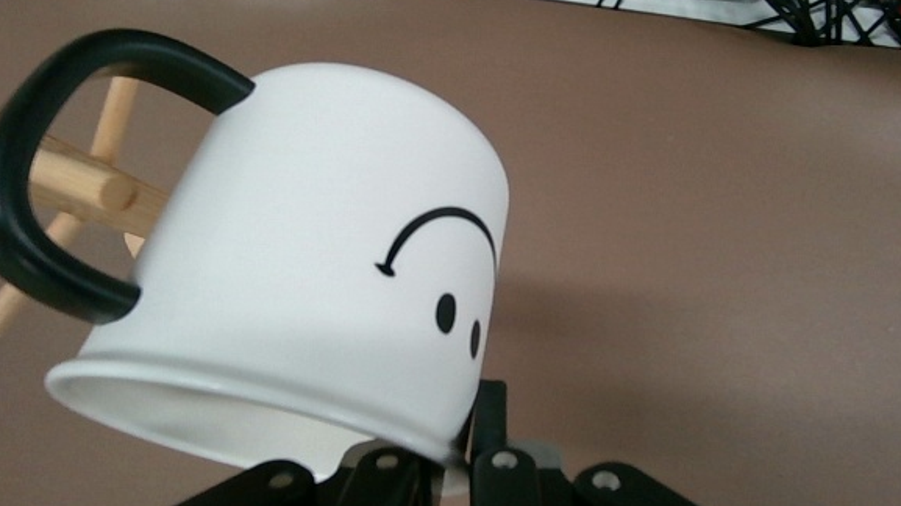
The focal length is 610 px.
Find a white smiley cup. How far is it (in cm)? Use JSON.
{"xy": [300, 317], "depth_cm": 11.0}
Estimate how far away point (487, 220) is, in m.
0.150
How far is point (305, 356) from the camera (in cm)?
10.8
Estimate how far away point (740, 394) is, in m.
0.464
